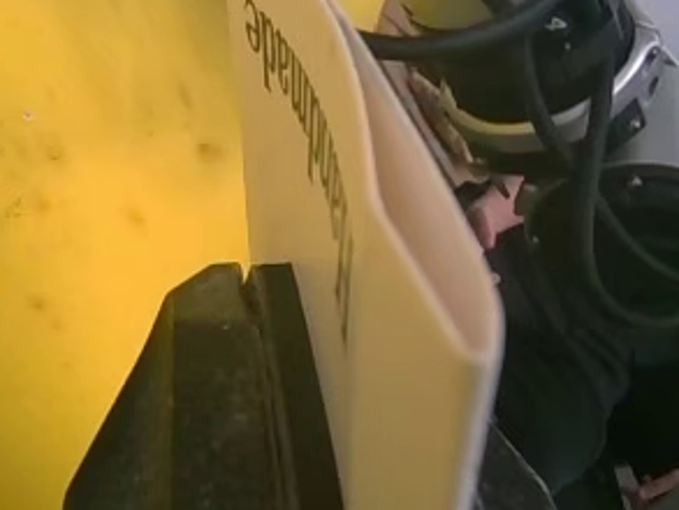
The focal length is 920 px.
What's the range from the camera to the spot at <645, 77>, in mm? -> It's roughly 290mm from the lens.
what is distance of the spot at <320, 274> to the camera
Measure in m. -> Close to 0.068m.
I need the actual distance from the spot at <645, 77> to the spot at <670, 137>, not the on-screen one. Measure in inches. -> About 0.9in, straight-line.
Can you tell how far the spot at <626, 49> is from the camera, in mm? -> It's 282mm away.
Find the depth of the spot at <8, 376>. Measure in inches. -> 5.9in, roughly.
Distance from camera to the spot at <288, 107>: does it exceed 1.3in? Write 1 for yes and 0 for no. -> 1
